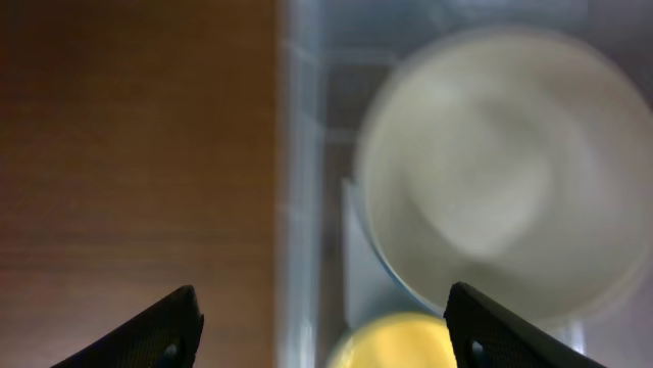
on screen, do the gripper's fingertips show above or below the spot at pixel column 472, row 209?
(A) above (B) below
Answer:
B
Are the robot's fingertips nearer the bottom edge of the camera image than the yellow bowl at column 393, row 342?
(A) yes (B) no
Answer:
B
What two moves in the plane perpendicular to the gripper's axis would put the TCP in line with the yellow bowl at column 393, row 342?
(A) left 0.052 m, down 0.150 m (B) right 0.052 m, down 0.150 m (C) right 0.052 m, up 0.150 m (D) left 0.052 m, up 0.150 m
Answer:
B
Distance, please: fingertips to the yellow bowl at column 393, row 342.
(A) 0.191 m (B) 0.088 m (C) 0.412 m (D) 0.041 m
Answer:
A
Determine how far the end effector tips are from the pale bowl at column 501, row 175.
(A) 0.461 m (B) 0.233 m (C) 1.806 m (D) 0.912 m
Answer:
B
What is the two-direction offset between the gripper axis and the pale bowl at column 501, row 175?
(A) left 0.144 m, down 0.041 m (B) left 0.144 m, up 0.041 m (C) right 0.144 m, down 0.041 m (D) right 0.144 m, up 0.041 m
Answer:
C
